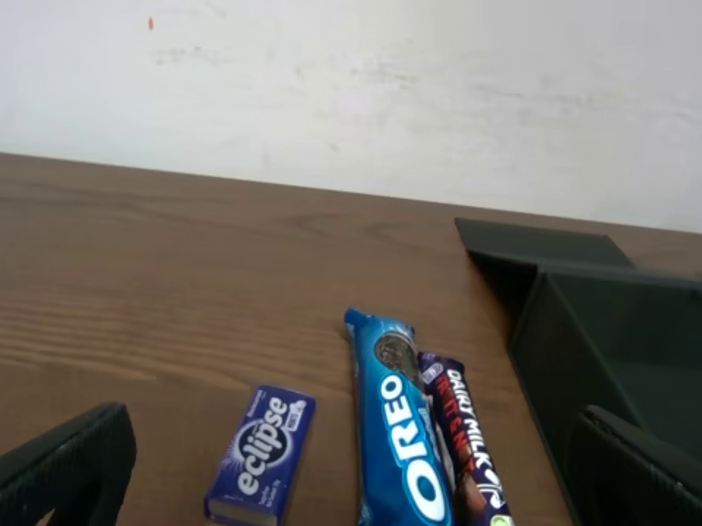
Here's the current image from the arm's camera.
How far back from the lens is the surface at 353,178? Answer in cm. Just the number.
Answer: 63.0
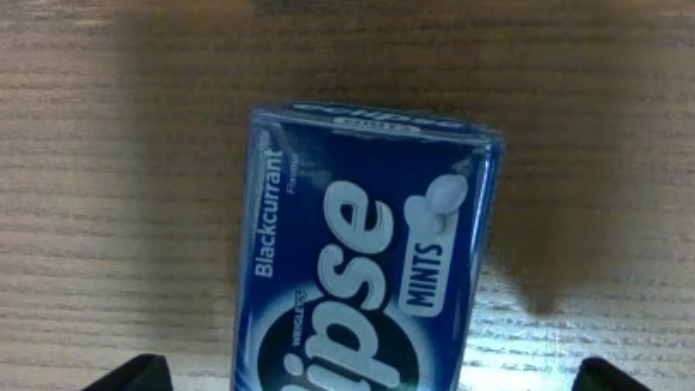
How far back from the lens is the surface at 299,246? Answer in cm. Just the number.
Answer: 8.5
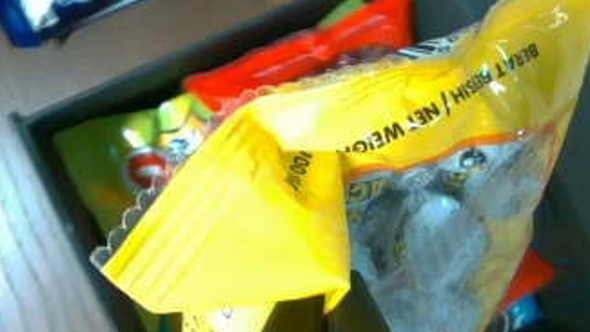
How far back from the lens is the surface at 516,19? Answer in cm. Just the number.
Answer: 10.4
